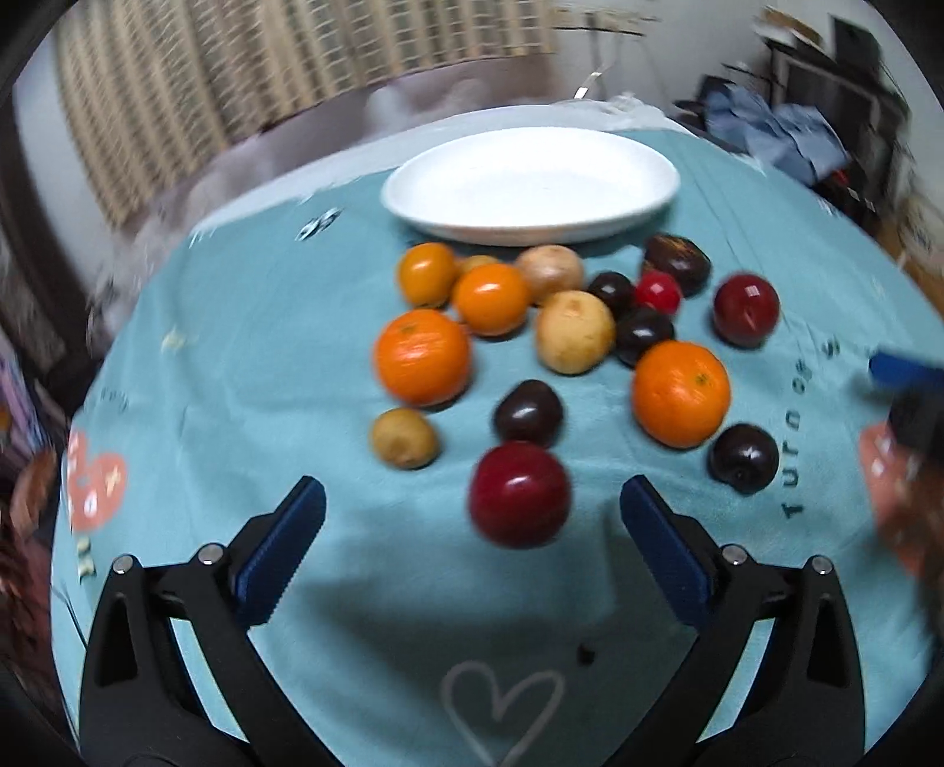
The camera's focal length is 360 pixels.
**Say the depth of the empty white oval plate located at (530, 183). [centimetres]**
30.4

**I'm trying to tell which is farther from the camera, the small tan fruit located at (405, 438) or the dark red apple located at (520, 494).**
small tan fruit

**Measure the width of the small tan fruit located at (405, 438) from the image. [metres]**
0.028

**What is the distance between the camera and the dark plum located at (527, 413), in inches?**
5.6

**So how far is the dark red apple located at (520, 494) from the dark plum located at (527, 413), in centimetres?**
4.0

